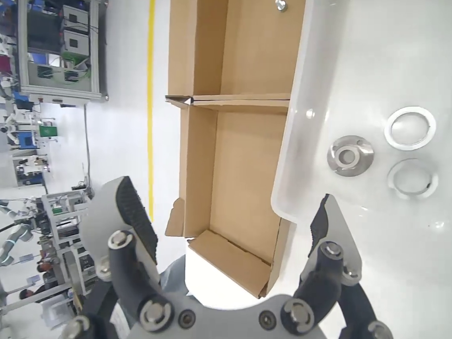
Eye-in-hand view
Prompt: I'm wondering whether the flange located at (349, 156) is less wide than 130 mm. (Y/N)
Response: Y

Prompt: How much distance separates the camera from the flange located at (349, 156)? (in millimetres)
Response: 244

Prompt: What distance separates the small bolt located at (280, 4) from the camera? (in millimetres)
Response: 270

